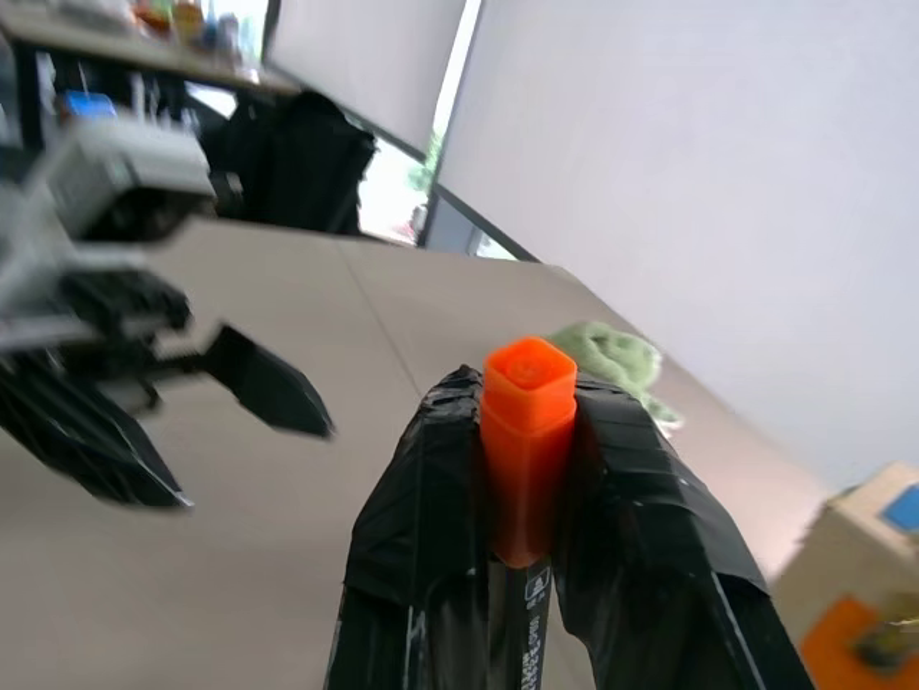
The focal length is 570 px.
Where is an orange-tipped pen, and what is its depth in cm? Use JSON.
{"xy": [527, 391], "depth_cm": 6.9}
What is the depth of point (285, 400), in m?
0.234
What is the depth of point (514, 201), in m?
1.117
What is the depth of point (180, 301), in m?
0.233
